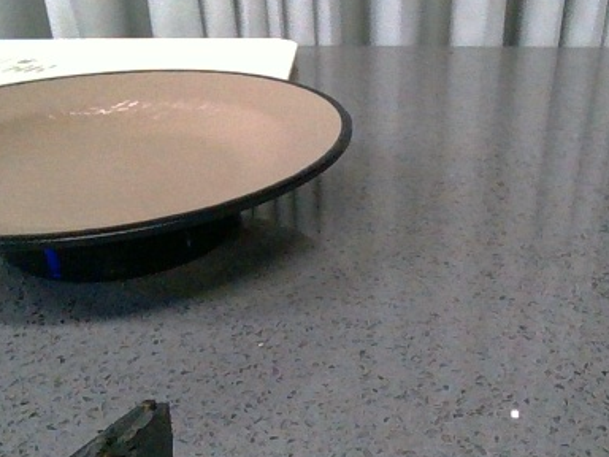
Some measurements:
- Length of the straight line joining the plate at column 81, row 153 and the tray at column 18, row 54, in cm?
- Approximately 37.7 cm.
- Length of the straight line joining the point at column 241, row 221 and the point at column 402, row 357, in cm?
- Approximately 13.1 cm.
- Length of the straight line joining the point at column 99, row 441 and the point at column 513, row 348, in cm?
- Approximately 16.7 cm.
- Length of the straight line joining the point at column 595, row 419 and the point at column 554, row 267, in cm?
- Approximately 9.7 cm.
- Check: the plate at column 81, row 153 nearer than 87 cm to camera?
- Yes
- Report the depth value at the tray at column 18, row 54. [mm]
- 664 mm, roughly.
